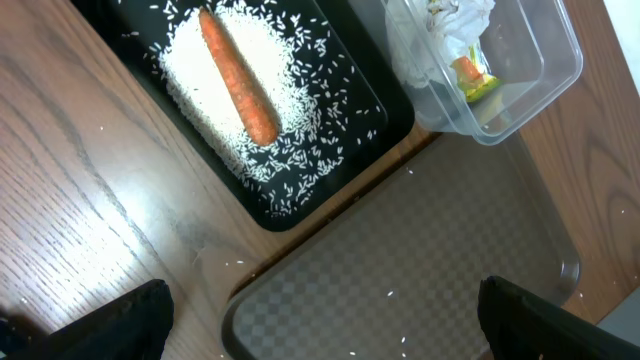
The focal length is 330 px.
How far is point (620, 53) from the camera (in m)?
0.429
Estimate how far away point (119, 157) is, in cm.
29.4
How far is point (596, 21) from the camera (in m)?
0.412
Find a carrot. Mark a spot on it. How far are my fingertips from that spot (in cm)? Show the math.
Where the fingertips would meet: pixel (319, 295), depth ≈ 9.5 cm
Carrot: pixel (254, 109), depth ≈ 29.1 cm
Ahead = object depth - fingertip depth = 29.1 - 9.5 = 19.6 cm
Right of the fingertips ≈ -6.0 cm
Down from the fingertips ≈ -9.7 cm
Total distance = √(ahead² + right² + down²) = √(19.6² + (-6.0)² + (-9.7)²) = 22.7 cm
